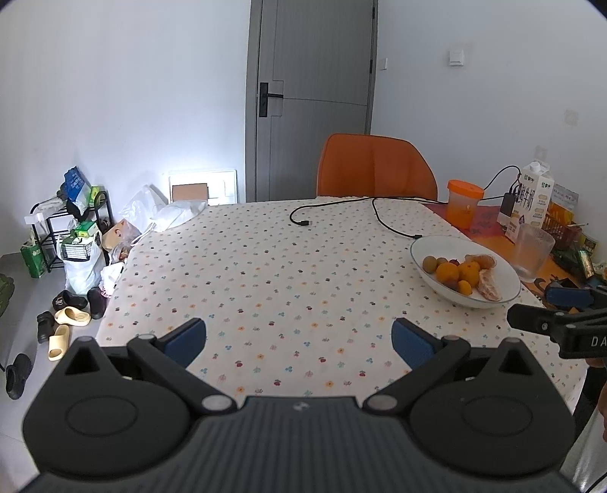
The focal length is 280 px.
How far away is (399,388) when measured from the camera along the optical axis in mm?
65

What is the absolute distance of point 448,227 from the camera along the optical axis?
2.038ft

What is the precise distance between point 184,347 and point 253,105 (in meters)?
1.81

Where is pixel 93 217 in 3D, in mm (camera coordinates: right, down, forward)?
(-1385, -241, 1504)

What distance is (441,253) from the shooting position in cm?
47.9

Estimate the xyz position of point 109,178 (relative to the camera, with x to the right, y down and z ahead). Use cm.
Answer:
(-130.8, -51.4, 156.2)

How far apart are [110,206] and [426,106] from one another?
6.932 ft

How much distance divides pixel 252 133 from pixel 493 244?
1561mm

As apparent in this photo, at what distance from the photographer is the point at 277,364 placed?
282 millimetres

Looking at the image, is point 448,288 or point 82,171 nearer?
point 448,288

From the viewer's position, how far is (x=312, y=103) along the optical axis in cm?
169.6

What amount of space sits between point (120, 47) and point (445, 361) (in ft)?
6.85

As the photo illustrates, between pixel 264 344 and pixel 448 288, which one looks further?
pixel 448 288

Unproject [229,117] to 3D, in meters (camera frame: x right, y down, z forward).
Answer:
(-0.456, -0.869, 1.626)

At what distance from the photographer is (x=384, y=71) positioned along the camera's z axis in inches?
61.40

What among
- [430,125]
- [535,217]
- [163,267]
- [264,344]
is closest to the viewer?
[264,344]

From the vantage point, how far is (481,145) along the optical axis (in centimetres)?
97.5

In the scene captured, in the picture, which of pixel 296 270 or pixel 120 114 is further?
pixel 120 114

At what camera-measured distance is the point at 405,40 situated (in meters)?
1.25

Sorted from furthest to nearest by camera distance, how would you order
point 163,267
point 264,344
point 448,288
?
point 163,267 > point 448,288 > point 264,344

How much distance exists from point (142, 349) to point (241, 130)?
1.84 m

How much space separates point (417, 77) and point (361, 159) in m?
0.85

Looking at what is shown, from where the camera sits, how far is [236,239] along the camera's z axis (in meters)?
0.52
